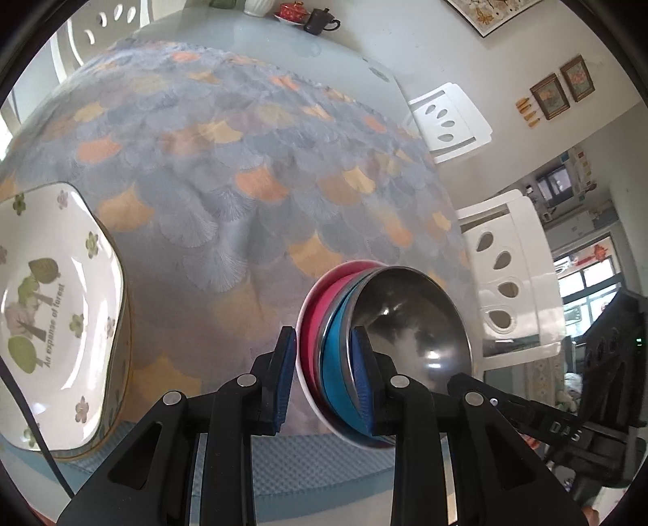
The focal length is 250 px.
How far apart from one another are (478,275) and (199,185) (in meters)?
0.536

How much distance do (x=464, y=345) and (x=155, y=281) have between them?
25.0 cm

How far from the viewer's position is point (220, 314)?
18.7 cm

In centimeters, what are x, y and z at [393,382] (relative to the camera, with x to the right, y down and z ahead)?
(2.4, 3.8, 7.6)

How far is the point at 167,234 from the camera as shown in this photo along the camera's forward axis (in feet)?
0.601

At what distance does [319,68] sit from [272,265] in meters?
0.521

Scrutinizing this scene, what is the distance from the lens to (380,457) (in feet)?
0.679

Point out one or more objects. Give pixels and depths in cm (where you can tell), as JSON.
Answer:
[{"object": "glossy blue bowl", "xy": [336, 364], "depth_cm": 11.4}, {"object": "shiny round stainless steel bowl", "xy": [413, 324], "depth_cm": 18.3}, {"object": "white-rimmed pink bowl", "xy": [310, 324]}]

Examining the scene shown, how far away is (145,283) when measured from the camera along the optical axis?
0.161 metres

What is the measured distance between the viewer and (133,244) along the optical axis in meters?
0.164

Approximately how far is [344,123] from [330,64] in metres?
0.303

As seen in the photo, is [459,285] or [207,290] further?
[459,285]

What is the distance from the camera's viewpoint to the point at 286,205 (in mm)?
255

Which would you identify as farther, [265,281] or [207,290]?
[265,281]

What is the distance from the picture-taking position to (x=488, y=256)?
0.461m

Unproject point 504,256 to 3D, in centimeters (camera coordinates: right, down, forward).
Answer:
(39.6, -2.9, 43.3)

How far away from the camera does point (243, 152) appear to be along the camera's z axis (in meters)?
0.250

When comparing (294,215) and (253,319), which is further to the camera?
(294,215)
